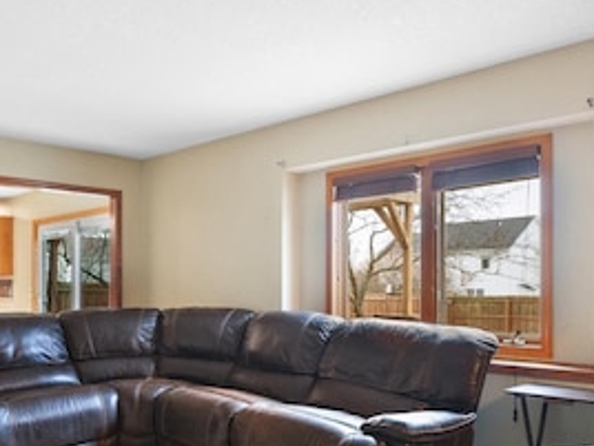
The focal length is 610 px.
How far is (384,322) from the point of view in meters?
3.83

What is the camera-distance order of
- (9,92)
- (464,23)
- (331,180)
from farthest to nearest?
1. (331,180)
2. (9,92)
3. (464,23)

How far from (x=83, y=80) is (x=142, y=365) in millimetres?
2235

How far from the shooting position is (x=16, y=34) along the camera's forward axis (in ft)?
9.96

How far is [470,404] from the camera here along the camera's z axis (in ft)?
10.7

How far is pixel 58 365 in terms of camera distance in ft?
14.0

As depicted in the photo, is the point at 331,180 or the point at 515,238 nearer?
the point at 515,238

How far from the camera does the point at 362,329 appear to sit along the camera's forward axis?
3849 millimetres

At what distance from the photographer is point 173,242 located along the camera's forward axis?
580 centimetres

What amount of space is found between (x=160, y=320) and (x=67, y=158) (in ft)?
6.17

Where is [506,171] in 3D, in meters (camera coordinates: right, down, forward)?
(1.23, -0.29, 3.92)

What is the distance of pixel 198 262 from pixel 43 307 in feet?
10.0

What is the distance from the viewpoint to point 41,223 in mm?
7497

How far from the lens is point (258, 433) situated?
3.23 m

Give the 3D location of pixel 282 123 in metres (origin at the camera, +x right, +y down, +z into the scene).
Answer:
(-0.15, -0.78, 4.98)

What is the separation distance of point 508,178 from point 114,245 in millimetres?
3755

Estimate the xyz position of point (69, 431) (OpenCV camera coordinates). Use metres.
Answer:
(-1.46, 1.34, 3.63)

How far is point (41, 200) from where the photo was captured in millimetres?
7467

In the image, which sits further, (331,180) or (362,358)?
(331,180)

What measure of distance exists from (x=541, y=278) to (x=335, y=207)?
5.18 feet

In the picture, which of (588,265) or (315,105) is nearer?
(588,265)

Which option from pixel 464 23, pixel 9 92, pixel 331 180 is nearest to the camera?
pixel 464 23

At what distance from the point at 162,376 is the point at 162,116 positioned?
2040 millimetres
